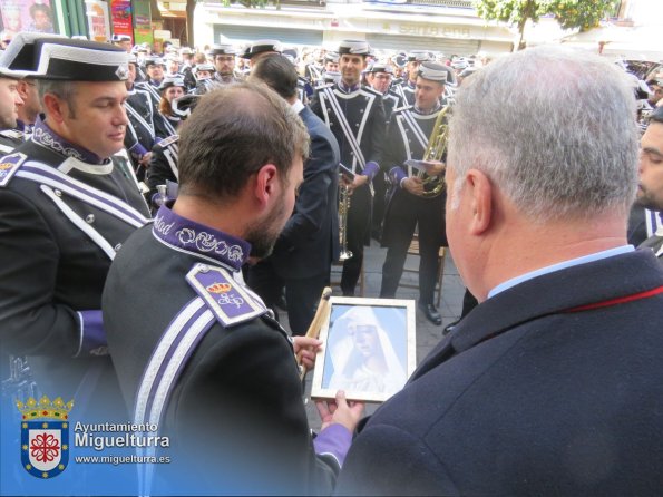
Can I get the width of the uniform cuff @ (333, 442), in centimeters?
About 9.9 cm, judging by the image.
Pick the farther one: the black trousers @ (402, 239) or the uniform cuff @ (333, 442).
It's the black trousers.
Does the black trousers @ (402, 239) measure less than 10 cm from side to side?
No
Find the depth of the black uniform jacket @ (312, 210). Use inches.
About 109.5 in.
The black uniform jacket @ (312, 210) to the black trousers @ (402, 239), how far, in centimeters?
That's roughly 118.5 cm.
